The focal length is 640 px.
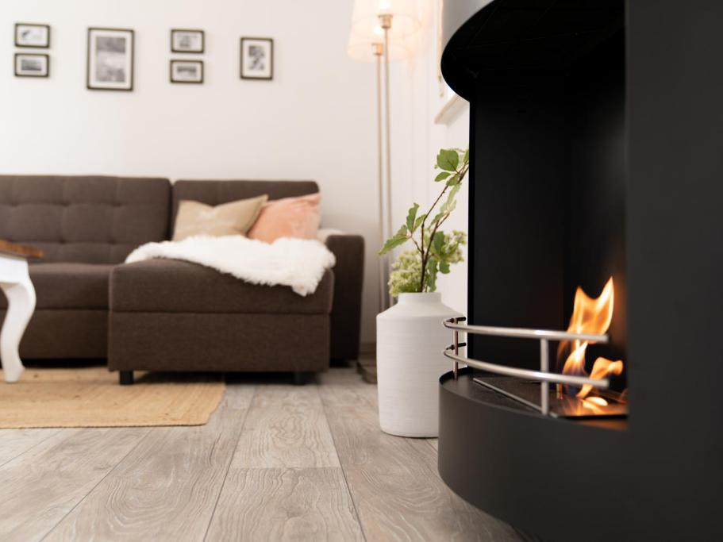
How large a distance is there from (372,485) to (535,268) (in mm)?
490

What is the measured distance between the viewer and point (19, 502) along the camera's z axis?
1.06 metres

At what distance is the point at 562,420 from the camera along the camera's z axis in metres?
0.74

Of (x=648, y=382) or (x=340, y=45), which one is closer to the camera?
(x=648, y=382)

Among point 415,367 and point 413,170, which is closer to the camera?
point 415,367

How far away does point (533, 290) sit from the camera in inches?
44.3

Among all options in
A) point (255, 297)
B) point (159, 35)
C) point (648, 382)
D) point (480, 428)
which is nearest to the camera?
point (648, 382)

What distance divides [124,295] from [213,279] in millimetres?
340

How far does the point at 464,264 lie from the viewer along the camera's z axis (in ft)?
6.83

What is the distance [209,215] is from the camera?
3.23 metres

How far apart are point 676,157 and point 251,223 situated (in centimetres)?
268

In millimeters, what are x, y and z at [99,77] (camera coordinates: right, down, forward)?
(-1533, -1134, 3730)

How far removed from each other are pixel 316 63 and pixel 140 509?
3.22m

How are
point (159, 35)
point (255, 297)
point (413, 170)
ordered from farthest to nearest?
point (159, 35)
point (413, 170)
point (255, 297)

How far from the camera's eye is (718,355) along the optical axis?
695 mm

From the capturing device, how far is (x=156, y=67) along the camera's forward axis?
3755 mm

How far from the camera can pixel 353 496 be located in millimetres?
1102

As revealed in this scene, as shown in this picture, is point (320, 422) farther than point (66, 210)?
No

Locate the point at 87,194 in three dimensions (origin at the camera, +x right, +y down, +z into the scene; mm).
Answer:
(-1479, -416, 3442)

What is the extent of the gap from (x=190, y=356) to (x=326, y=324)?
542 millimetres

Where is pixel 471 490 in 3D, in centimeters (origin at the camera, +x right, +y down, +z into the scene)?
(15, 30, 86)

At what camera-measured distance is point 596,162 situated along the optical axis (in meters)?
1.03

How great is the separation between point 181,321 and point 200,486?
4.56 ft
